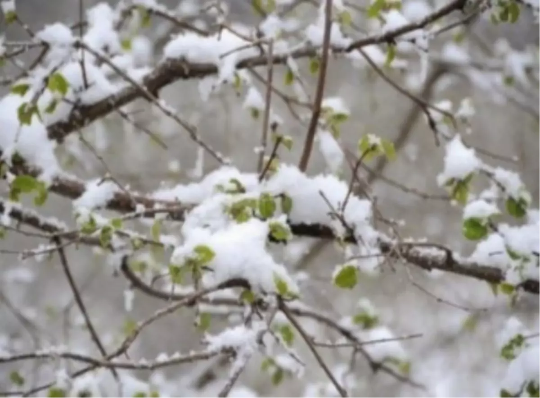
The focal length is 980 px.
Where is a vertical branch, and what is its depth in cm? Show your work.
Position in the image: (80, 301)
Edges: (54, 237), (116, 379)
Apparent size = √((116 - 54)² + (379 - 237)²) = 155 px
Real size ≈ 13.0 cm
Distance = focal length · real size / apparent size = 980 · 13.0 / 155 = 82.2 cm
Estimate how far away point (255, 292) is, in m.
0.598
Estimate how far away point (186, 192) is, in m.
0.745
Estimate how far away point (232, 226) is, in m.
0.614
